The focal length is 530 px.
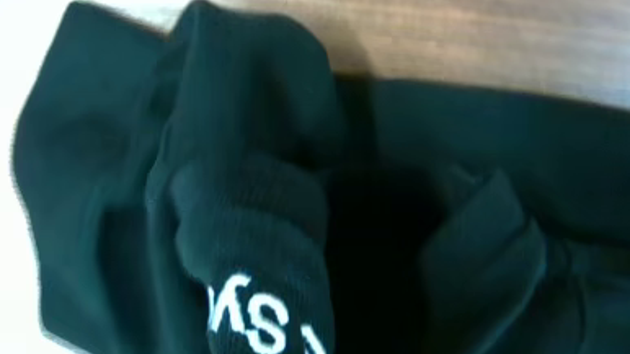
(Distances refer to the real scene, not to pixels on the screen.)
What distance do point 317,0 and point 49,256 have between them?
0.529ft

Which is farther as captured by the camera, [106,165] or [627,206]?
[627,206]

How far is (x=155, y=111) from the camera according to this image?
217 millimetres

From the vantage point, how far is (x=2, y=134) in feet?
0.75

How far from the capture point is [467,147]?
0.23 m

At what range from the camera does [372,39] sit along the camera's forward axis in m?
0.22

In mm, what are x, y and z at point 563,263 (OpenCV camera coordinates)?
(109, 38, 236)

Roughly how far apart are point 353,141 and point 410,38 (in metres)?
0.05

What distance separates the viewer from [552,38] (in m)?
0.23

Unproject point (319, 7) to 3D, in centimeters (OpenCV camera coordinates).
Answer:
(0.1, -6.8, 22.0)

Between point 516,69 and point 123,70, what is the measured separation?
16.5cm

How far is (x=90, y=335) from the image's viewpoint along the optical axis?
0.24 meters

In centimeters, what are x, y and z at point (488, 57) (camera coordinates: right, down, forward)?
(7.2, -4.9, 22.9)

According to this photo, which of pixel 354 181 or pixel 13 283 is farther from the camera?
pixel 13 283

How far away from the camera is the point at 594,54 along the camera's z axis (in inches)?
9.09

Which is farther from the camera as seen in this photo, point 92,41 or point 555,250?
point 555,250

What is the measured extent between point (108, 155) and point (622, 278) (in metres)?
0.23

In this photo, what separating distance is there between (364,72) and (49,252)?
160 mm

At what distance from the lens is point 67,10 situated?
0.21 meters

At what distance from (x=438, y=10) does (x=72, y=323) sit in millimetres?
218

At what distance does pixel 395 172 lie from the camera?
23.0cm
